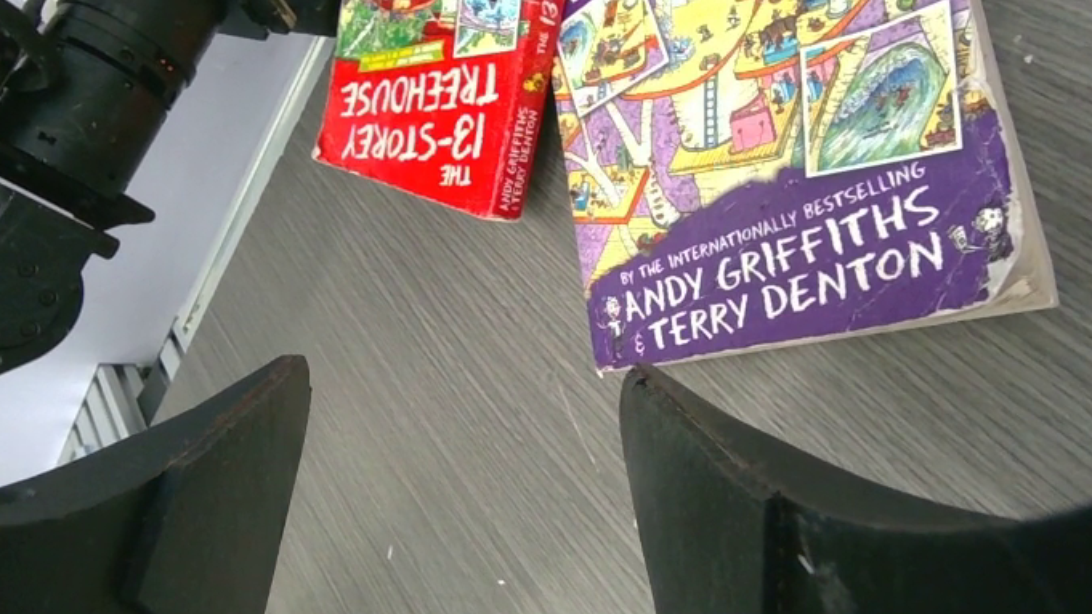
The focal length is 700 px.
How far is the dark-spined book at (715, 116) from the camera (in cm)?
20.9
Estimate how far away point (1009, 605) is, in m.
0.046
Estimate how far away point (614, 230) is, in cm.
24.3
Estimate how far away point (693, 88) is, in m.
0.224
